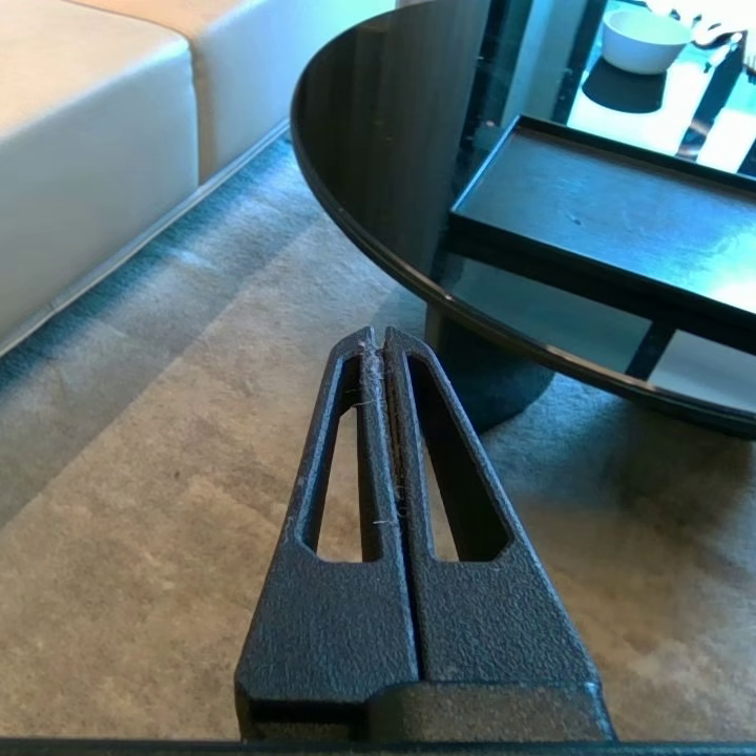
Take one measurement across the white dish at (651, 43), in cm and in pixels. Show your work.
Real size ~ 10.6 cm
Endpoints: (603, 35), (682, 49)
Size in the image = sqrt((682 - 603)**2 + (49 - 35)**2) = 80 px
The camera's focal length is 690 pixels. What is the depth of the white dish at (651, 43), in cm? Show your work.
Depth = focal length * real size / size in the image = 690 * 10.6 / 80 = 91.4 cm
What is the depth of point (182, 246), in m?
1.332
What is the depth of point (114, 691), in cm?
77.6
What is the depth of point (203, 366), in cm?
112.3
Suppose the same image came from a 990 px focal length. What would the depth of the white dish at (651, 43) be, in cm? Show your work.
Depth = focal length * real size / size in the image = 990 * 10.6 / 80 = 131.2 cm
